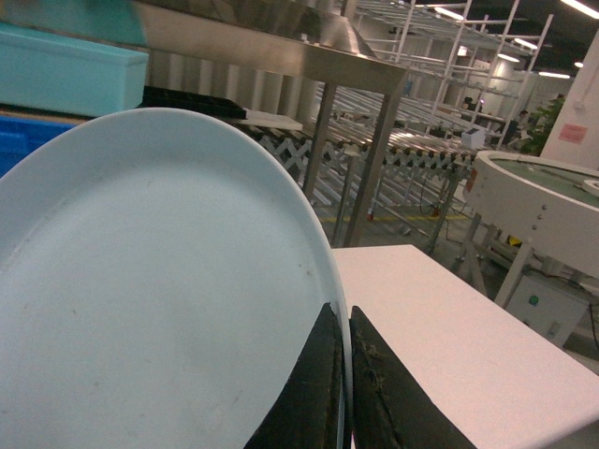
(1) How far does point [571, 416] lie from the point of view of this shot, in cm? Answer in a sentence.
Solution: Point [571, 416] sits about 51 cm away.
(2) Nearer to camera: point [254, 411], or point [267, 430]? Answer in a sentence.
Solution: Point [267, 430] is closer.
(3) I'd like to know which is nearer the camera: point [292, 151] or point [31, 281]. Tell me briefly.
Solution: Point [31, 281].
(4) Point [200, 390] closer than 22 cm to the lens?
Solution: Yes.
(5) depth from camera for point [123, 304]
Answer in cm. Tell me briefly.
Solution: About 14 cm from the camera.
(6) If I drew a straight line from point [571, 416] to point [123, 304], how long would it be, in cm? Answer in a sentence.
Solution: I'd say 61 cm.
